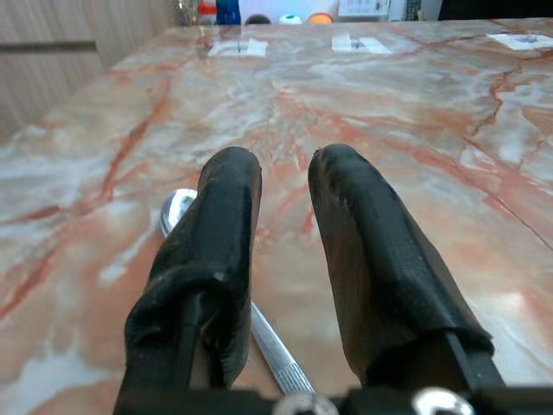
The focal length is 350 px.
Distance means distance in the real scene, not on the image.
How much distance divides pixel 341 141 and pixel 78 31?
0.732m

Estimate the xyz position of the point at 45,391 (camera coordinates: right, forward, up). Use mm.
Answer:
(-103, 156, -83)

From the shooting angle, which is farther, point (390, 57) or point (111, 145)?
point (390, 57)

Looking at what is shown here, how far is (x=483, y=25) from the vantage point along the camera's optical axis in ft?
2.436

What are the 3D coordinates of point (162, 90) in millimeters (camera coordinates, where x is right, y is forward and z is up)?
(-156, 477, 158)

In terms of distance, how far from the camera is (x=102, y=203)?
27.1 cm

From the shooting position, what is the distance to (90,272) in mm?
212

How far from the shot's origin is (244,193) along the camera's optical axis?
3.04 inches

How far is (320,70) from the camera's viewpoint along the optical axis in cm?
52.4

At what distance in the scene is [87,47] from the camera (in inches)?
30.83

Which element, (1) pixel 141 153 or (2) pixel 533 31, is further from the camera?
(2) pixel 533 31

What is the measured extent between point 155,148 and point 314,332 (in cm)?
24.8

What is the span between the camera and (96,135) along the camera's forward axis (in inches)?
14.69

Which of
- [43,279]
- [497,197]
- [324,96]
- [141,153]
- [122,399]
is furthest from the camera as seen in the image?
[324,96]

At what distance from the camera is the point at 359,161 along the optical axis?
0.287 ft

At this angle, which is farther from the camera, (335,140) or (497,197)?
(335,140)

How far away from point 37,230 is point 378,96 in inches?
14.90

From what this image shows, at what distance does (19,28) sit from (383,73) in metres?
0.796

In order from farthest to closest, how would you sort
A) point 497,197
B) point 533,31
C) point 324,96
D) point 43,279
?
point 533,31 > point 324,96 > point 497,197 > point 43,279

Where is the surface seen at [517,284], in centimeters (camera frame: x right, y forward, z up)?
(13.4, 19.2, -4.4)

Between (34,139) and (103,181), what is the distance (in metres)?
0.140

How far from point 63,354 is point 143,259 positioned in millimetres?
66

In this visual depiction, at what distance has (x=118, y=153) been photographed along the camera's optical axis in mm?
337
